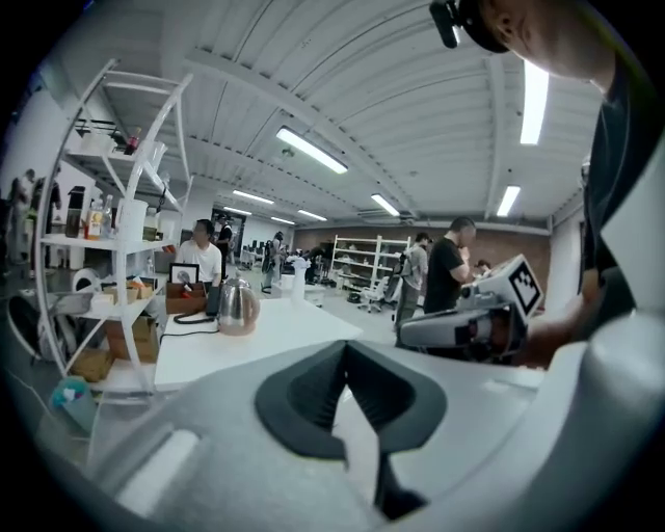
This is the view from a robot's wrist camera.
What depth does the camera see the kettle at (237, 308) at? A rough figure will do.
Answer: 0.5 m
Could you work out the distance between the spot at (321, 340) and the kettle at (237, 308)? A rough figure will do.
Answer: 0.4 m
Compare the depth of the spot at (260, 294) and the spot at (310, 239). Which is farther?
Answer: the spot at (310, 239)
